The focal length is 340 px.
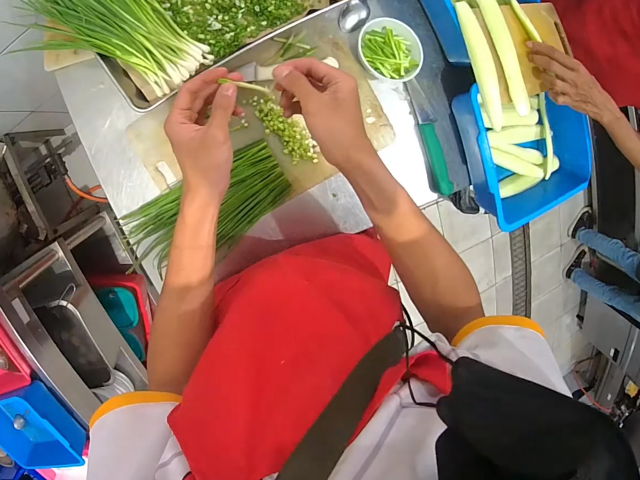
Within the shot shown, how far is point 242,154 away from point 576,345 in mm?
3090

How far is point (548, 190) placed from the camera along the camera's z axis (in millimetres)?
561

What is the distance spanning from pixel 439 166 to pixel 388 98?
136mm

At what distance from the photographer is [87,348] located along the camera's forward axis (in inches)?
31.10

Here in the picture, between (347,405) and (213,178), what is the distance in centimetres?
23.5

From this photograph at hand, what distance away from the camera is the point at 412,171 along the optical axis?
528mm

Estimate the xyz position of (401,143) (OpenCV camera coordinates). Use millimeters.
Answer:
(132, -152, 510)

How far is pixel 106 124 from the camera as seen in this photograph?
417 millimetres

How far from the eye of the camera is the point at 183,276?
12.79 inches

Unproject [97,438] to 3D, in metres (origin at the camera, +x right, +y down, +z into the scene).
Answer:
(-0.212, 0.196, 0.235)

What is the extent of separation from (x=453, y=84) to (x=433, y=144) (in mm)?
121

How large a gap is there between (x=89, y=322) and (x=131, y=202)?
0.564 meters

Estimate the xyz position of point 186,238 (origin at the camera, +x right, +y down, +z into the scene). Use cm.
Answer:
(-13.3, -0.2, 32.0)

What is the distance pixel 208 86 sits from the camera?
0.983ft

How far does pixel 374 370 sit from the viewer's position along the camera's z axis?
29.8cm

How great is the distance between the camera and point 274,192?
477 millimetres

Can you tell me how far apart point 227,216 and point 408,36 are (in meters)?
0.382

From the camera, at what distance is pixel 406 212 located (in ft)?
1.133
